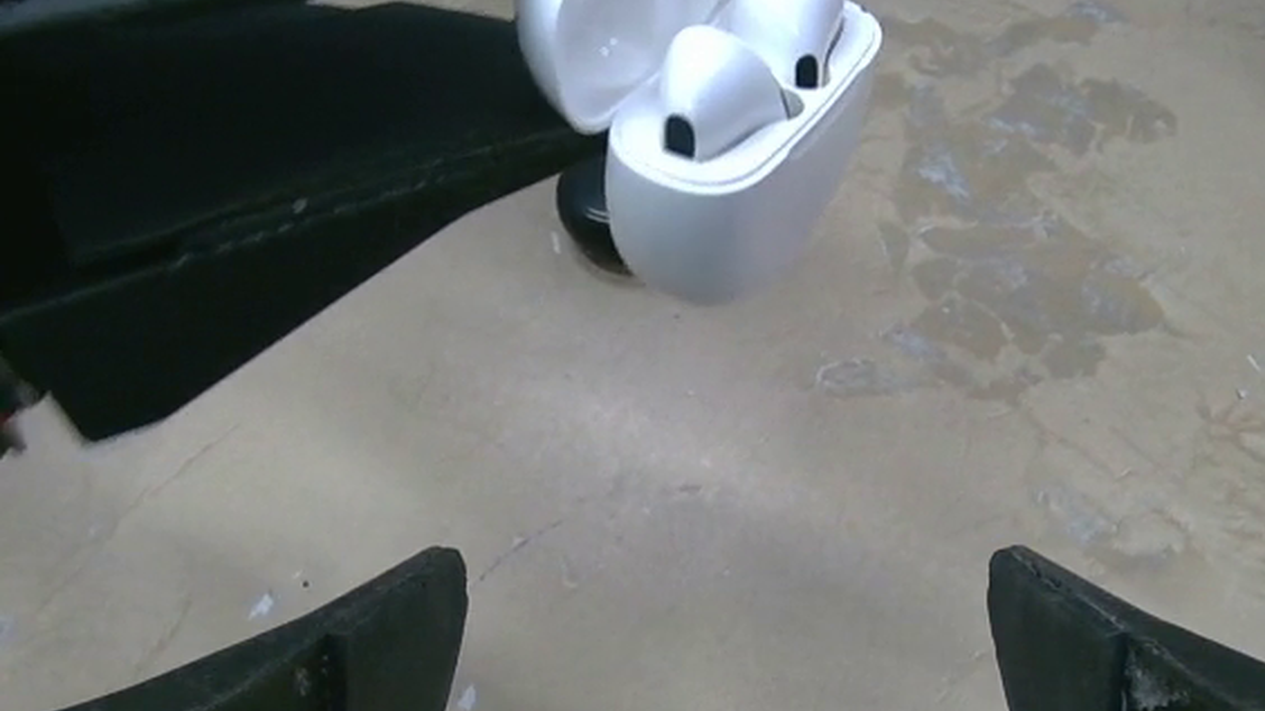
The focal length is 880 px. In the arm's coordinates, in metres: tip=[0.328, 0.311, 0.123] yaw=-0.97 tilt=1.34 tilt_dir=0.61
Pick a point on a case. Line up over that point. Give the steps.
Case: pixel (730, 194)
Going straight down, the gripper lands at: (751, 696)
Error right in the image ≈ 0.005 m, after correcting for the viewing angle (in raw pixels, the point is left of the landing spot)
Error up in the image ≈ 0.021 m
Image right, in the arm's axes = (cos(yaw), sin(yaw)) = (cos(-0.97), sin(-0.97)) = (0.565, -0.825)
Image up, in the arm's axes = (-sin(yaw), cos(yaw)) = (0.825, 0.565)
Move = error right × image right + error up × image up = 0.005 × (0.565, -0.825) + 0.021 × (0.825, 0.565) = (0.020, 0.008) m
Target = tip + move = (0.328, 0.311) + (0.020, 0.008) = (0.348, 0.319) m
Distance to move = √(0.020² + 0.008²) = 0.022 m
Lined up to begin with (within 0.02 m)? 0.022 ≥ 0.02, so no
